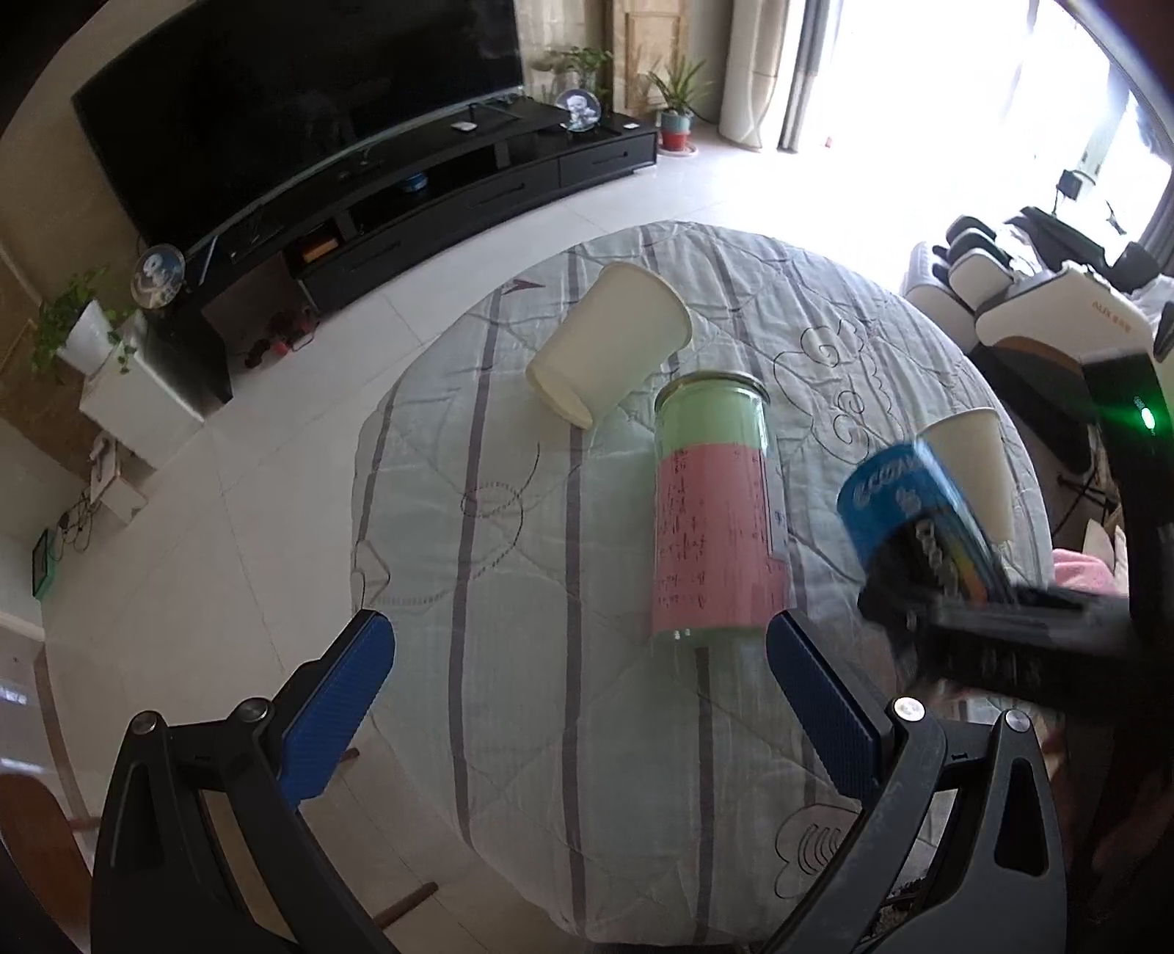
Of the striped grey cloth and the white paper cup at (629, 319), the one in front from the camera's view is the striped grey cloth.
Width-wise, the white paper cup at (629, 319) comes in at 60 millimetres.
